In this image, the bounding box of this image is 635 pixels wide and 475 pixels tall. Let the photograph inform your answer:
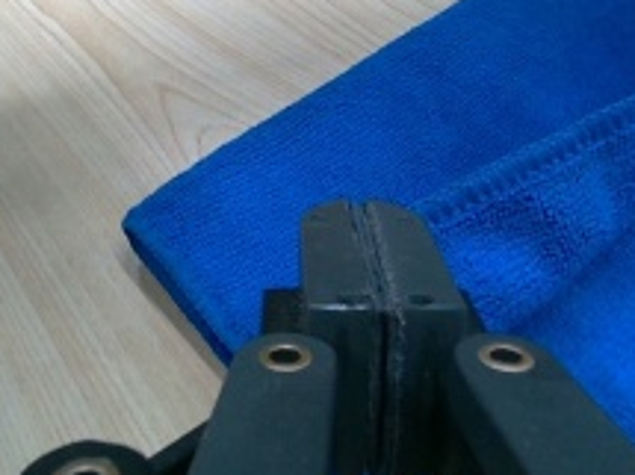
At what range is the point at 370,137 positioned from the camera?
0.664 ft

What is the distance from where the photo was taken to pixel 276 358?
0.237ft

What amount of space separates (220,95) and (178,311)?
0.289ft

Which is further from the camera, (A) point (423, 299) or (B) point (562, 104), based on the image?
(B) point (562, 104)

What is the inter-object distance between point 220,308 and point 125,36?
0.142 m

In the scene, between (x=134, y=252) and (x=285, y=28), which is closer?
(x=134, y=252)

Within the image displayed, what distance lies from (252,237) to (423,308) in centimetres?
10.7

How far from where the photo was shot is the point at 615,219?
167mm

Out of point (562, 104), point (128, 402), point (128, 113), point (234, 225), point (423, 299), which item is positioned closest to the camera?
point (423, 299)

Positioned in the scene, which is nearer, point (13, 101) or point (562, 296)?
point (562, 296)

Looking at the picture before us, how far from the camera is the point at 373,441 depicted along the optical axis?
81 mm

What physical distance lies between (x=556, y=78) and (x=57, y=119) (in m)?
0.174

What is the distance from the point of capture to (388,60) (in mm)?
222

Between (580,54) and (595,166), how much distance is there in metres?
0.071

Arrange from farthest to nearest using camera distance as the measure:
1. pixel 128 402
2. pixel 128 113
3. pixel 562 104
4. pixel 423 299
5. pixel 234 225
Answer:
1. pixel 128 113
2. pixel 562 104
3. pixel 234 225
4. pixel 128 402
5. pixel 423 299

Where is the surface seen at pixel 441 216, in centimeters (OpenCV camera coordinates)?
(3.0, -0.5, 15.5)

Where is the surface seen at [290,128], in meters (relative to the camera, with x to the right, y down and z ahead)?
(-0.008, -0.035, 0.204)

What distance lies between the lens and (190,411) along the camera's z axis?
0.156m

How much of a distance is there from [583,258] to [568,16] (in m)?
0.110

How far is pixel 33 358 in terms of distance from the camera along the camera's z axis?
169 millimetres

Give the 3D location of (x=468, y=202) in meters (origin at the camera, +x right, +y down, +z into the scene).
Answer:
(0.037, -0.009, 0.158)

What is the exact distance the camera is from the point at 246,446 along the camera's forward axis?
0.056 meters

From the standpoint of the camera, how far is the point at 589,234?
0.537ft
